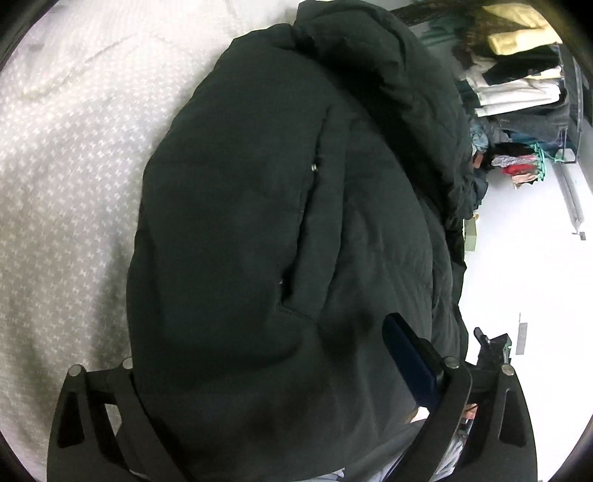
The photo places pixel 352,262 at a depth of 119 mm.
Going straight from pixel 245,314 to pixel 441,190 covers 354 mm.
Seen from the camera, pixel 483,183 lies at a depth of 1433 mm.
Between pixel 198,313 and pixel 441,190, the lens is nearest to pixel 198,313.
